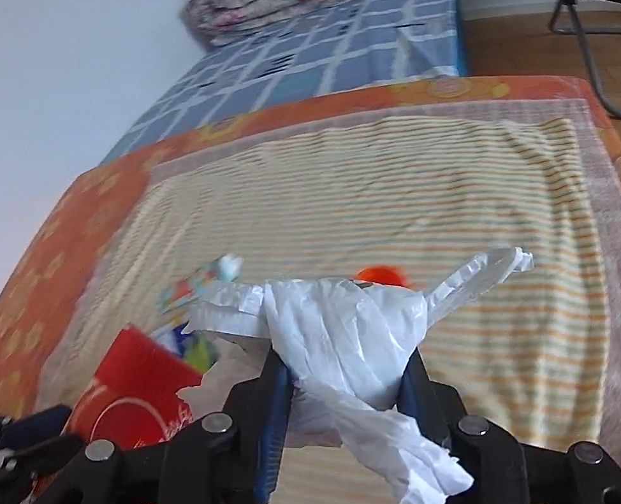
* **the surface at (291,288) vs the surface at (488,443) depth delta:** 2 in
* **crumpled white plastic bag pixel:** (342,346)
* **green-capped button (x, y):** not found
